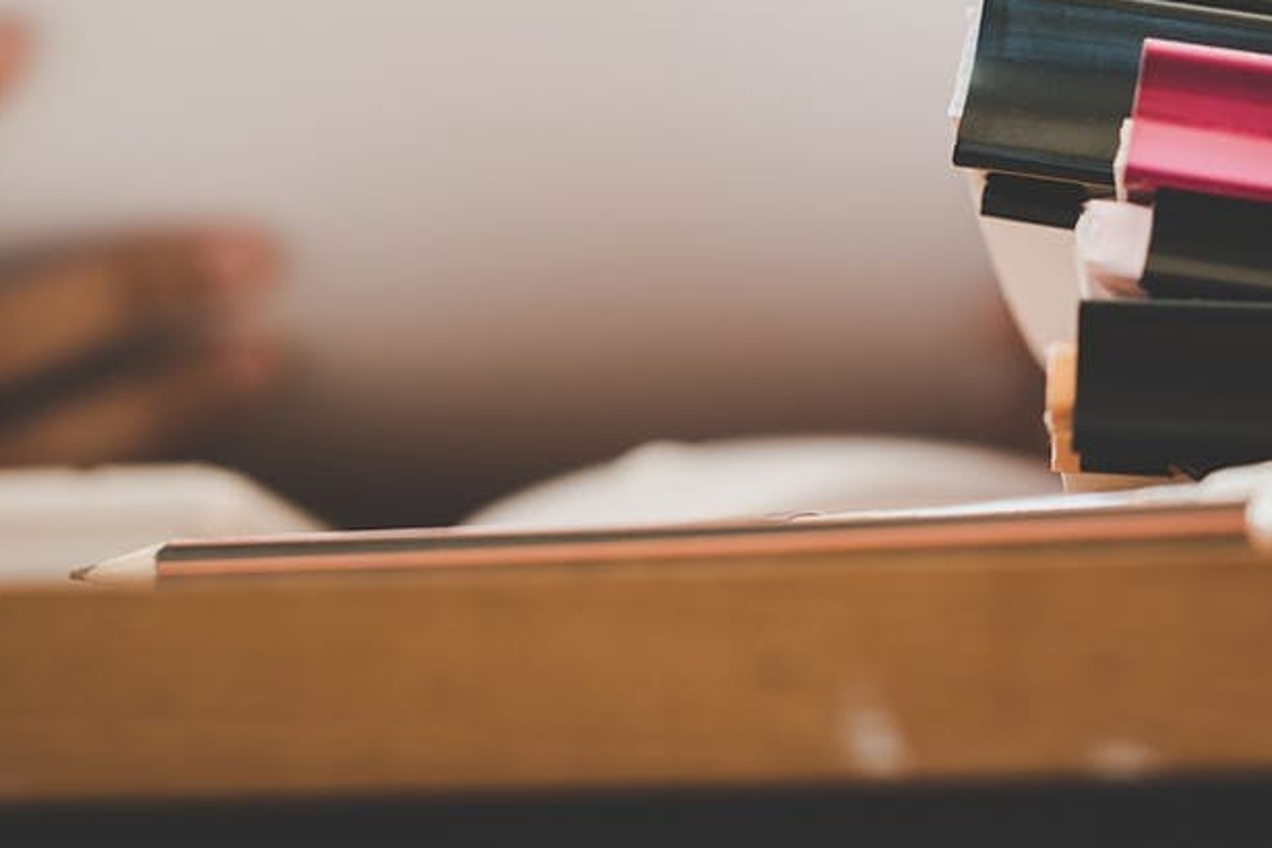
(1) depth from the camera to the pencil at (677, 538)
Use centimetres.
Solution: Roughly 42 centimetres.
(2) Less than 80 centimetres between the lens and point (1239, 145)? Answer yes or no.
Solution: Yes
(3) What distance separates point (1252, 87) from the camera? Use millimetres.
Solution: The depth is 445 millimetres.
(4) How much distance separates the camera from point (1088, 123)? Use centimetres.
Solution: Looks like 45 centimetres.
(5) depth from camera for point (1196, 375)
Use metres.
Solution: Roughly 0.44 metres from the viewpoint.
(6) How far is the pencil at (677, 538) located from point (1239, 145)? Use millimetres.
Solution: I'd say 104 millimetres.
